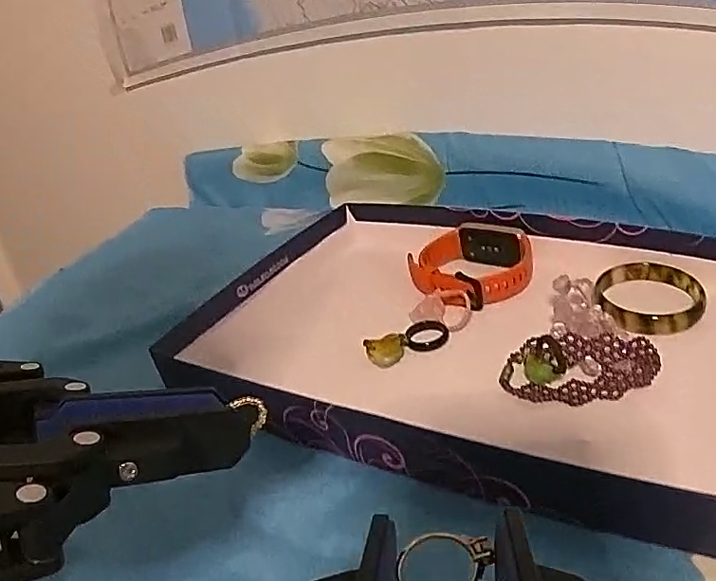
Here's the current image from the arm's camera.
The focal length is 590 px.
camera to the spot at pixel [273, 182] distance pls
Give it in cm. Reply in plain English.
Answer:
Approximately 57.1 cm.
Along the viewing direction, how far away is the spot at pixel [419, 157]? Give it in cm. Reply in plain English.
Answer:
Maybe 47.5 cm.
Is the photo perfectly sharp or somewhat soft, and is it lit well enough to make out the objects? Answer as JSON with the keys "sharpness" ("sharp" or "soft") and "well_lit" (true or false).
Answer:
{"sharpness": "soft", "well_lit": true}
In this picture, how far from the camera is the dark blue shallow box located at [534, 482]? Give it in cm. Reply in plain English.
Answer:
About 17.6 cm.
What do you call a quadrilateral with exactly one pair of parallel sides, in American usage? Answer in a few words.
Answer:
A trapezoid
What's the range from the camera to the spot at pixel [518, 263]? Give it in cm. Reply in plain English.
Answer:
Depth: 30.5 cm.
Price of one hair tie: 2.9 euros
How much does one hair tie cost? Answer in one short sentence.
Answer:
One hair tie costs 2.9 euros.
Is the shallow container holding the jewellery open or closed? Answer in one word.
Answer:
Open
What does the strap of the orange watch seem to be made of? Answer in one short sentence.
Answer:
The strap seems to be made of rubber or silicone.
